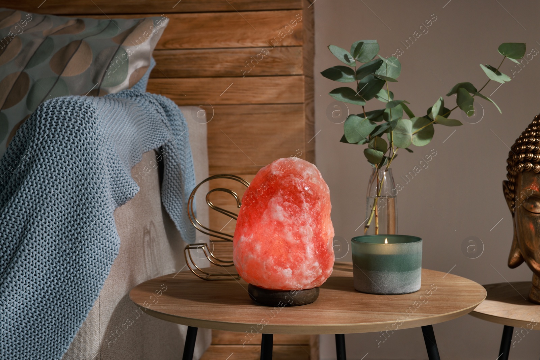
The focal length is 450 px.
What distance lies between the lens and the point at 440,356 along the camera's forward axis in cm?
142

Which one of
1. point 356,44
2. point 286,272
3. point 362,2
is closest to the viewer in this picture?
point 286,272

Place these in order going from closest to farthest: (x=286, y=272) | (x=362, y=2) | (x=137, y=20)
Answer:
(x=286, y=272) < (x=137, y=20) < (x=362, y=2)

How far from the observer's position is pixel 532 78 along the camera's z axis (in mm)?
1338

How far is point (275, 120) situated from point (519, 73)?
73 centimetres

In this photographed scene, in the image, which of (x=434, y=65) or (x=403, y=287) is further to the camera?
(x=434, y=65)

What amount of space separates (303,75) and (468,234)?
2.30ft

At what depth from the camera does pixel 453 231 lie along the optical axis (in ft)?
4.60

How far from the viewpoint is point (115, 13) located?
1431 mm

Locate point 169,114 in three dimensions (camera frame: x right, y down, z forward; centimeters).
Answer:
(-24, -16, 108)

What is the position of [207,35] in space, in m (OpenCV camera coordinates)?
(-0.19, -0.44, 1.38)

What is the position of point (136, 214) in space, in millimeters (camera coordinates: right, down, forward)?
(-273, 70, 932)

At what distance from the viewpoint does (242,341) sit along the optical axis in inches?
54.2

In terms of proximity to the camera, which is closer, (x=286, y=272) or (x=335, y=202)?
(x=286, y=272)

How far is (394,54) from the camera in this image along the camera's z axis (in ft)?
4.58

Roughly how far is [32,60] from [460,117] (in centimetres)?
119

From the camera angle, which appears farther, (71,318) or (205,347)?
(205,347)

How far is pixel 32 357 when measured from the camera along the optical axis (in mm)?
712

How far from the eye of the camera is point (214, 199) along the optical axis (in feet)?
4.66

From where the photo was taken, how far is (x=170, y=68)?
142 cm

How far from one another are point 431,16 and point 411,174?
0.49 meters

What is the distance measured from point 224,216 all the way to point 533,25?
108 cm
